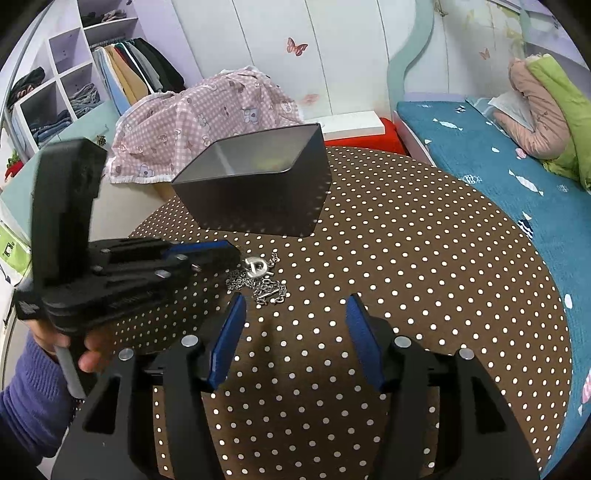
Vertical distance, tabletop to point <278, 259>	0 centimetres
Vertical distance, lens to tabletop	15 centimetres
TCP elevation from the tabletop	3 centimetres
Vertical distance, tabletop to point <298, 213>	3 centimetres
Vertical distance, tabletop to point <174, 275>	7 centimetres
